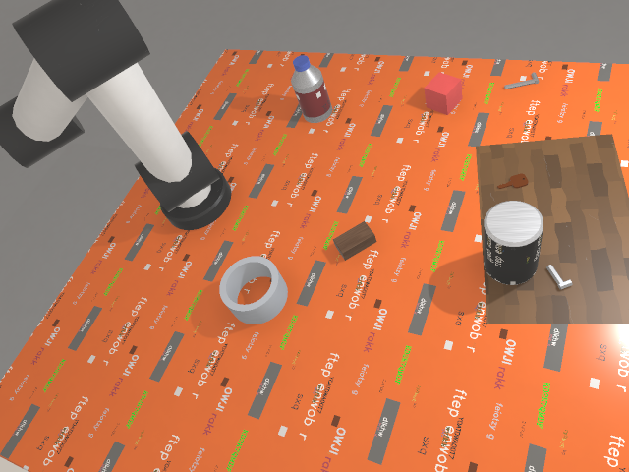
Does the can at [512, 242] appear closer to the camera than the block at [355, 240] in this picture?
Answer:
yes
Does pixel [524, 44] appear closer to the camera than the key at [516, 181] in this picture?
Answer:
no
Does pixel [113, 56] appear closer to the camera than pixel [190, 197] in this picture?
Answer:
yes
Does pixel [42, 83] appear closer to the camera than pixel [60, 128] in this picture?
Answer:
yes
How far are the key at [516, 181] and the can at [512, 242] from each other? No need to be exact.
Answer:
22 cm
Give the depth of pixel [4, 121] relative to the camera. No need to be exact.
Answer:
83 cm
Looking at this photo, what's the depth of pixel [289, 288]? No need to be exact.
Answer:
86 cm
